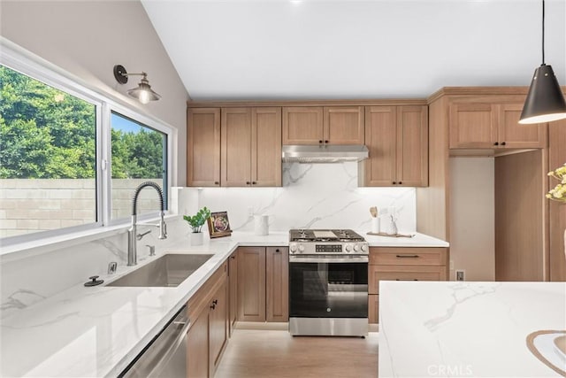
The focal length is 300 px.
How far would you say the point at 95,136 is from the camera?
202 centimetres

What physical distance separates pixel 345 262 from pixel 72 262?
216 centimetres

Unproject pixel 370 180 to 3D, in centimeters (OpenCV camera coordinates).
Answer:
(96, -10, 333)

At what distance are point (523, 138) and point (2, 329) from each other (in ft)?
12.9

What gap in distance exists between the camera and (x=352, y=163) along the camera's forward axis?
3.64 meters

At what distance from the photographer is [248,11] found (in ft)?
8.32

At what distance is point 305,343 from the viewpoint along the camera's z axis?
9.18ft

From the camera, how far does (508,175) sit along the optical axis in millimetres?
3244

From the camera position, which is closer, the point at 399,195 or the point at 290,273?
the point at 290,273

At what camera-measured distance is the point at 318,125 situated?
10.9 feet

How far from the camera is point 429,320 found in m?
1.06

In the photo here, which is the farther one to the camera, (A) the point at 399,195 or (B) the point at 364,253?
(A) the point at 399,195

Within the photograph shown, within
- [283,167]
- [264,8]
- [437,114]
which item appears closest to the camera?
[264,8]

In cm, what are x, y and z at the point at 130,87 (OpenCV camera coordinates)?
(-111, -74, 220)

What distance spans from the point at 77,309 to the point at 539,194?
372cm

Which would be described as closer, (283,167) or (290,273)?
(290,273)

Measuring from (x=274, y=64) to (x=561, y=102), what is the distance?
2.29 metres

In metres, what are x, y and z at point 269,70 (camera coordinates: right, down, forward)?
(-0.14, -1.20, 3.06)

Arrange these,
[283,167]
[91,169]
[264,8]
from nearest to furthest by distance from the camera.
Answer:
[91,169] < [264,8] < [283,167]

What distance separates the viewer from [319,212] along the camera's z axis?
144 inches

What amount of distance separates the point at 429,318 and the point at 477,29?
2715 millimetres

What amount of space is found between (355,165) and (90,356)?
3.19 meters

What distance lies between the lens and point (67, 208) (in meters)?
1.74
